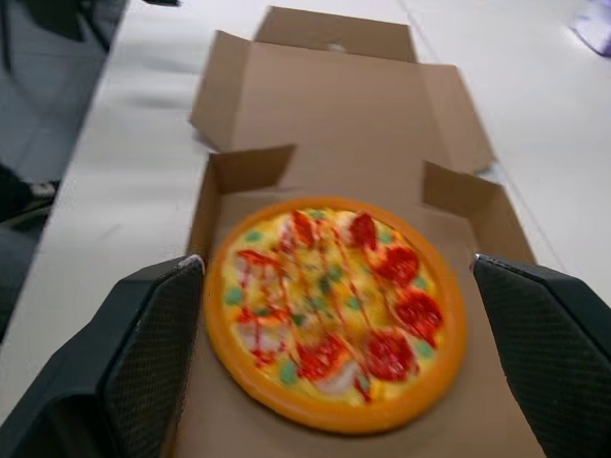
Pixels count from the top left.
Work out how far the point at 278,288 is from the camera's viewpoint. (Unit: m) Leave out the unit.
0.257

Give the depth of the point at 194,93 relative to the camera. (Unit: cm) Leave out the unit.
41.0

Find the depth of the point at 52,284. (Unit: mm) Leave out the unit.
264

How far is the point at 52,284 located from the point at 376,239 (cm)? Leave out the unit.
22.2

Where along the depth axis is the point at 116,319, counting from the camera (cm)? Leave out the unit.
6.6

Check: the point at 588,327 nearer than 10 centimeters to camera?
yep

